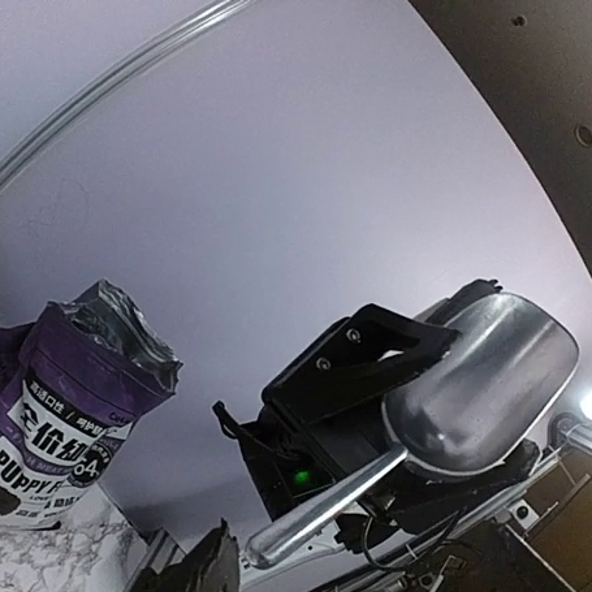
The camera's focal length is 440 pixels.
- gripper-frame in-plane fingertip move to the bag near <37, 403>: left by 0.270m / down by 0.101m
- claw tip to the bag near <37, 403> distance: 0.340m
